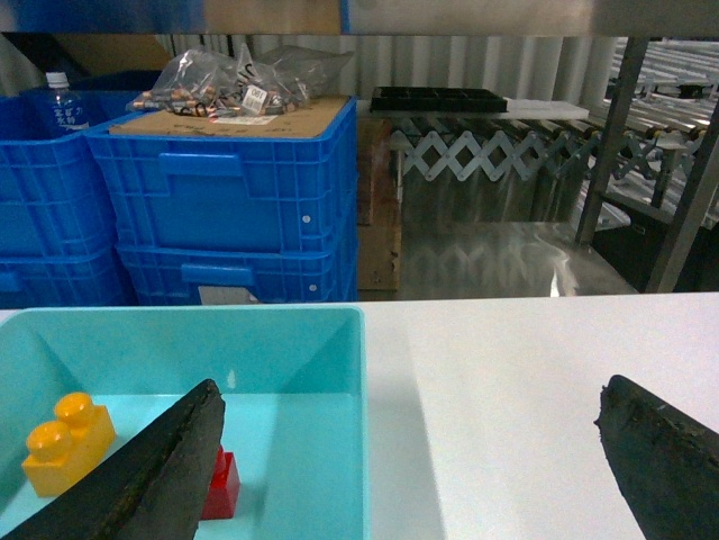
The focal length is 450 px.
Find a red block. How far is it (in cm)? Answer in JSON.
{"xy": [224, 485], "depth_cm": 32.4}
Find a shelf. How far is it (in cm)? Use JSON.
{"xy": [609, 134], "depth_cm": 123.4}
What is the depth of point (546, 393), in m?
0.468
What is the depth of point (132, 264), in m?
0.666
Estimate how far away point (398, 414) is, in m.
0.436
